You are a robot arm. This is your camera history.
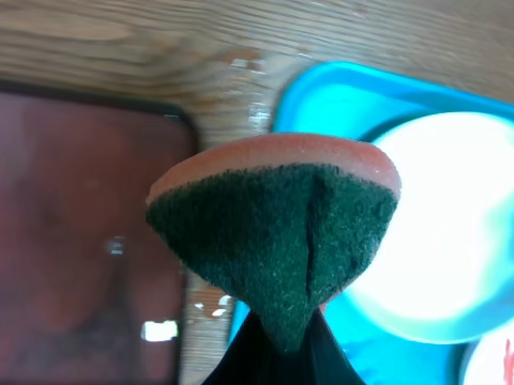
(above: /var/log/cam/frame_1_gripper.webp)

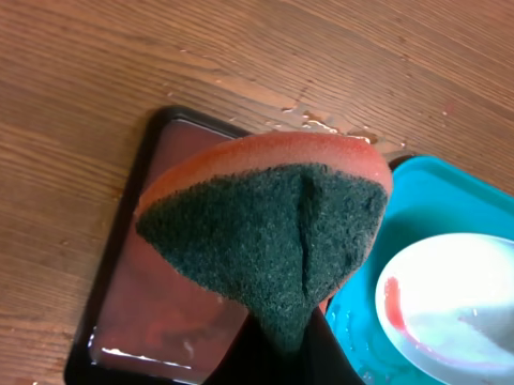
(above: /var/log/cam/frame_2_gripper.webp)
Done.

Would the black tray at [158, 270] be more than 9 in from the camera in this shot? Yes
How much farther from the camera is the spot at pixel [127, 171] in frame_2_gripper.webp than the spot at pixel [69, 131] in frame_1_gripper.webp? 2.8 in
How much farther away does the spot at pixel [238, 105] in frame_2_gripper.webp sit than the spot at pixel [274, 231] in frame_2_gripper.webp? 10.8 in
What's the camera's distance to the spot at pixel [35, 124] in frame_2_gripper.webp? 12.8 in
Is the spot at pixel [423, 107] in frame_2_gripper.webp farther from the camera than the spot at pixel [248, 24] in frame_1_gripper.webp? Yes
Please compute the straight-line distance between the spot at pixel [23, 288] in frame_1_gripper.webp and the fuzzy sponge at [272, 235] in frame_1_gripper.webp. 11.7 in
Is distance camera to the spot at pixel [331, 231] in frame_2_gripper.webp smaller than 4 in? Yes
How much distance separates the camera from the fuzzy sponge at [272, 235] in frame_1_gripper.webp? 2.8 in
